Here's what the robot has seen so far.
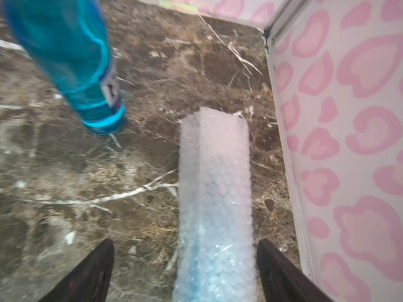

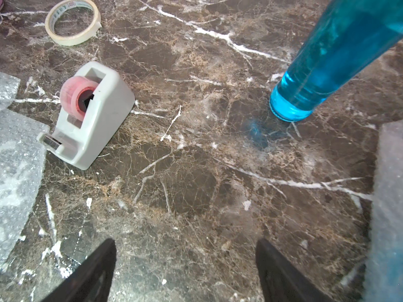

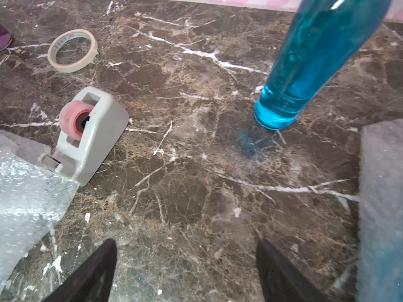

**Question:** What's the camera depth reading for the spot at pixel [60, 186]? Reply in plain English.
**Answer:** 0.217 m, roughly.

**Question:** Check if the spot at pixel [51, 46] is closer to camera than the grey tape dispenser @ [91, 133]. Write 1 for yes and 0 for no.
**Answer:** 0

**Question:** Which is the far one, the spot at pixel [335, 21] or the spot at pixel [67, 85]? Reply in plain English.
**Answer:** The spot at pixel [67, 85], by depth.

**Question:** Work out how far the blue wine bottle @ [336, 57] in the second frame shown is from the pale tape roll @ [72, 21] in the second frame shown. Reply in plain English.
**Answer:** Close to 0.383 m.

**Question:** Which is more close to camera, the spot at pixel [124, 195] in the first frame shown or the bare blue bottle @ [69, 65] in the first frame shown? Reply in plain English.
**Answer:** It's the bare blue bottle @ [69, 65] in the first frame shown.

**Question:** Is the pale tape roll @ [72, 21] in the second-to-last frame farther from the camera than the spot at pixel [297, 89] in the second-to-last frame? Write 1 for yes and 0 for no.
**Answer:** 1

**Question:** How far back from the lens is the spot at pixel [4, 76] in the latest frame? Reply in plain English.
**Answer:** 0.283 m from the camera.

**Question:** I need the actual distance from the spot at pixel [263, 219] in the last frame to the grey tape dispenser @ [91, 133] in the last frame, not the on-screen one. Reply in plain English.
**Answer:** I get 0.231 m.

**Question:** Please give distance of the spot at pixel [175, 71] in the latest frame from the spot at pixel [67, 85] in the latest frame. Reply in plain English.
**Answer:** It comes to 0.193 m.

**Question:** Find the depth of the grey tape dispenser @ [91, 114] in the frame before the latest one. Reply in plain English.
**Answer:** It's roughly 0.184 m from the lens.

